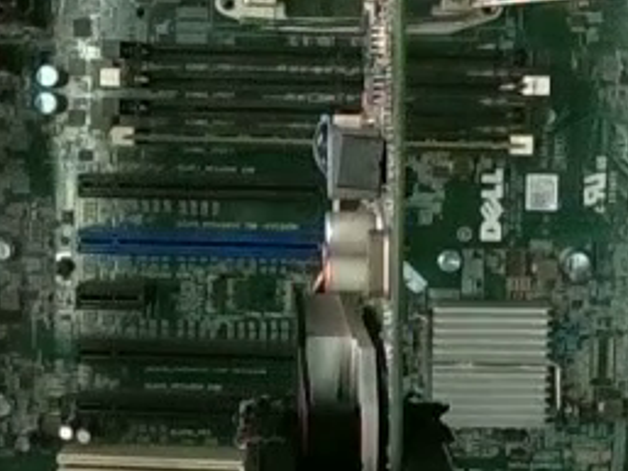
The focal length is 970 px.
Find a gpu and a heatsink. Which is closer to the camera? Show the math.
Gpu: pixel (345, 391), depth ≈ 13.9 cm
Heatsink: pixel (492, 367), depth ≈ 34.7 cm
Depths: 13.9 < 34.7
Closer to the camera: gpu
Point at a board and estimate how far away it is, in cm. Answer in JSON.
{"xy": [590, 172], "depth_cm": 34.9}
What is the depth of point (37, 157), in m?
0.357
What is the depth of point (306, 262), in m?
0.353
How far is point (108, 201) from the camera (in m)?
0.355
